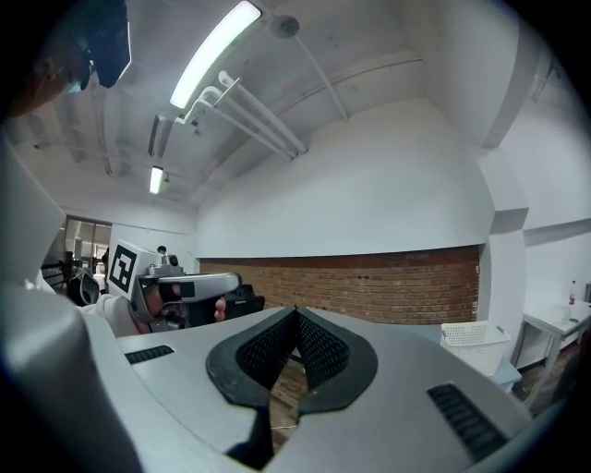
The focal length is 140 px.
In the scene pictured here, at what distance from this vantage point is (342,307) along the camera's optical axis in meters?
1.315

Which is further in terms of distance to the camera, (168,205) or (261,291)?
(168,205)

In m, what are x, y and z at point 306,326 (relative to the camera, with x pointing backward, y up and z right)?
(-0.089, -0.062, 0.008)

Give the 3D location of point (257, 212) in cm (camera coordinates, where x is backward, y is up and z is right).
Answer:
(-205.7, 38.4, -58.0)

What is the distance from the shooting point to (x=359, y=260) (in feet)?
4.230

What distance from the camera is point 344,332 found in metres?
0.066

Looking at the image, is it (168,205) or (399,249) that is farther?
(168,205)

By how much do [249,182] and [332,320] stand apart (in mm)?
2591

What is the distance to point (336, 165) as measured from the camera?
140.4 centimetres

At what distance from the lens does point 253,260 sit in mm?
2174

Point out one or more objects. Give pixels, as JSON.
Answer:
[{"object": "basket", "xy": [476, 344]}]

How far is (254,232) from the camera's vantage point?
80.11 inches

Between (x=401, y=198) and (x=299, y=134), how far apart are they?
5.235 ft

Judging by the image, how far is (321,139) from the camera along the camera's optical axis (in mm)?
1559

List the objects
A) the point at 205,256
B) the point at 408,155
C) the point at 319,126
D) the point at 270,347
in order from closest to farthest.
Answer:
1. the point at 270,347
2. the point at 408,155
3. the point at 319,126
4. the point at 205,256

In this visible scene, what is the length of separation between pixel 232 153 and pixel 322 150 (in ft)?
4.909

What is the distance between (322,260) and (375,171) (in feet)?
3.491

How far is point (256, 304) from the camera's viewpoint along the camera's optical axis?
49.81 inches
